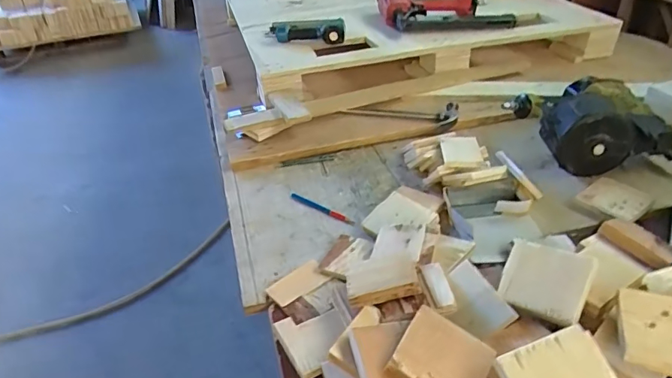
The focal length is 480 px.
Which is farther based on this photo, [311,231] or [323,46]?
[323,46]

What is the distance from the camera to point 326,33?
1.14m

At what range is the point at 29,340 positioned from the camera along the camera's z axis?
51.76 inches

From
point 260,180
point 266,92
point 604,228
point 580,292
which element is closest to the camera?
point 580,292

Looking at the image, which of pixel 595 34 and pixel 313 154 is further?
pixel 595 34

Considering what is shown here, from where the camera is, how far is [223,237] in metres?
1.66

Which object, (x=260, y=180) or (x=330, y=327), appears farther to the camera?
(x=260, y=180)

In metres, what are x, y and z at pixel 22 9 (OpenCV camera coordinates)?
(-1.528, -0.874, 2.297)

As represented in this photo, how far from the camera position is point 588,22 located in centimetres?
121.6

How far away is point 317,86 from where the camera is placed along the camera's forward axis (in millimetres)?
1111

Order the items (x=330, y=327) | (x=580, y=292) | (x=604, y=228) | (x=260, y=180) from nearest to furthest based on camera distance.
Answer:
1. (x=580, y=292)
2. (x=330, y=327)
3. (x=604, y=228)
4. (x=260, y=180)

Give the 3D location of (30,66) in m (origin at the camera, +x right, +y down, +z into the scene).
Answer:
(-1.586, -0.636, 2.452)

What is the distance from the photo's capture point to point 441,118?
994 millimetres

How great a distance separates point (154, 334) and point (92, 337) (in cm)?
17.0

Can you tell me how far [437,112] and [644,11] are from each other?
1.86 m

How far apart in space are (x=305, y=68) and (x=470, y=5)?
511mm

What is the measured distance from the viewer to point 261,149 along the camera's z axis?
0.95 metres

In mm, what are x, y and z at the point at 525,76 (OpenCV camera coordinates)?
(457, -273, 1183)

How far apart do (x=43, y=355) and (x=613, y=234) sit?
1.41m

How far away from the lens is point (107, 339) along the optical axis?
1371 mm

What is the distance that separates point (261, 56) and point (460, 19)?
1.675 feet

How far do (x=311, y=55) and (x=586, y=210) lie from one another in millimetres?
682

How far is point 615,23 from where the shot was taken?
120.9 cm
